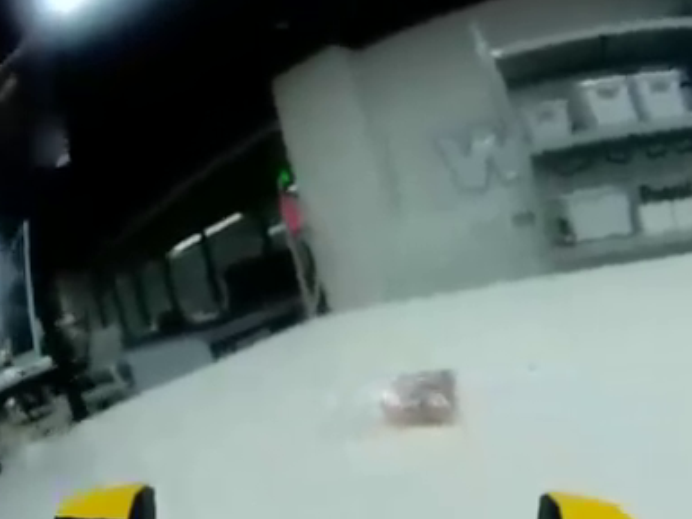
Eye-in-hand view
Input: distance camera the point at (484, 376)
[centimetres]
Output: 35.3 cm
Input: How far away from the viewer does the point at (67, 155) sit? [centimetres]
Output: 48.5 cm
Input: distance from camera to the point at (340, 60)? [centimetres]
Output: 298.7 cm
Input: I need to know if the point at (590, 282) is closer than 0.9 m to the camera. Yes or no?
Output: Yes
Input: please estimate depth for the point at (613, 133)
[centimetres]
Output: 168.5 cm
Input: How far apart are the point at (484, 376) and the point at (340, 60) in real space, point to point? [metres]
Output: 3.230 m
